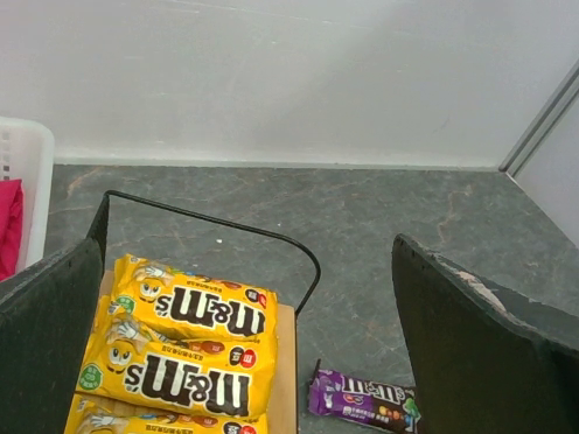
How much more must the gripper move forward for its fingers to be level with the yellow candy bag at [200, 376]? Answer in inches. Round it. 1 inch
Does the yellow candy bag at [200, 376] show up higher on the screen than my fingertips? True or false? false
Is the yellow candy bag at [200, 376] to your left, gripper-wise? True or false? true
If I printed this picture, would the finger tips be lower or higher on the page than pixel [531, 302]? higher
